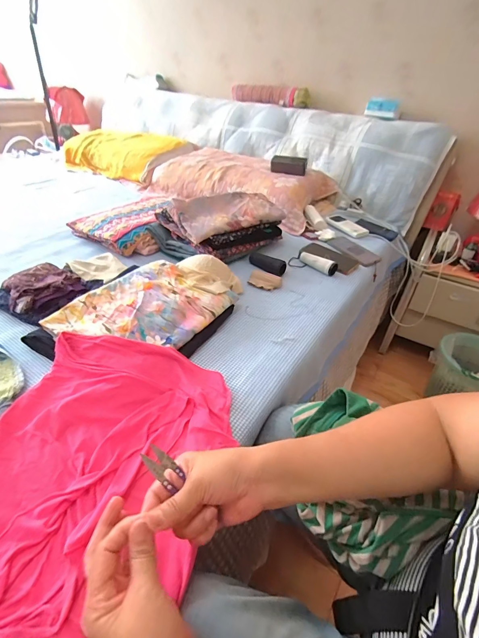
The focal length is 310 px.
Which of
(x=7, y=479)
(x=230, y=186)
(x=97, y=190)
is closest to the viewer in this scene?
(x=7, y=479)

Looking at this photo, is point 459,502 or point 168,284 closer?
point 459,502

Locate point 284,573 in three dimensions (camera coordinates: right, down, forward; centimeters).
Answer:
(10.9, 61.0, 75.0)

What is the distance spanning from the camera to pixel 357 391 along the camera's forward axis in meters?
1.16

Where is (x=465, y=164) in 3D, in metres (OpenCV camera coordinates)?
(0.856, -0.586, 1.183)

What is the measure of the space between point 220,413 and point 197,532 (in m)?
0.18

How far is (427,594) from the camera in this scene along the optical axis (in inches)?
10.94

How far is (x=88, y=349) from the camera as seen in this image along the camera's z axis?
50.1cm

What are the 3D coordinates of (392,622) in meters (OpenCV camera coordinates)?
(0.152, 0.300, 0.309)

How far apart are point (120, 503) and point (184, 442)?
0.13 m

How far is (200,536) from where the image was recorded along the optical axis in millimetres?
291

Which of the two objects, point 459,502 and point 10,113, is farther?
point 10,113

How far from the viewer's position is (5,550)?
31.3 cm

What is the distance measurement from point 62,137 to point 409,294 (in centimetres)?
217.2

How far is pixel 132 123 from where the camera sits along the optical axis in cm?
175.7

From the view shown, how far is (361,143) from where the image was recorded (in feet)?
3.82

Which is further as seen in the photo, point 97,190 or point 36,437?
point 97,190

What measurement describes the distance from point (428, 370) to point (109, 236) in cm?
126.8

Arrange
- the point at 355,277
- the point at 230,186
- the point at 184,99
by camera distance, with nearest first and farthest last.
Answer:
the point at 355,277 < the point at 230,186 < the point at 184,99

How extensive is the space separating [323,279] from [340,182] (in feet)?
1.91

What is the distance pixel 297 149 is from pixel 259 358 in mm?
1034

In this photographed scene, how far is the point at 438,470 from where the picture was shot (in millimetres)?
317

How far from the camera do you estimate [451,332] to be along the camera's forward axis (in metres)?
1.16
